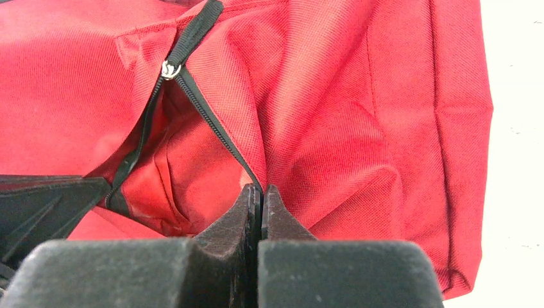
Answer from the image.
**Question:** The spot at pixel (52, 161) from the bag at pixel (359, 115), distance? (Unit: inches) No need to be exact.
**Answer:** About 11 inches apart.

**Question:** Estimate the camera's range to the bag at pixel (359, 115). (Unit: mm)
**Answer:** That's 208 millimetres.

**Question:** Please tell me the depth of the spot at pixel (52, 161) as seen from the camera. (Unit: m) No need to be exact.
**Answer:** Approximately 0.26 metres.

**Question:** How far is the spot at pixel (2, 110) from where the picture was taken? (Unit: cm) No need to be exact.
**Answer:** 24 centimetres or so.

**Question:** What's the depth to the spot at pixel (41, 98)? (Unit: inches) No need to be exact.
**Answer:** Estimated at 9 inches.

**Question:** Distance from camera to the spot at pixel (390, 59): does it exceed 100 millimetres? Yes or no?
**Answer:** yes

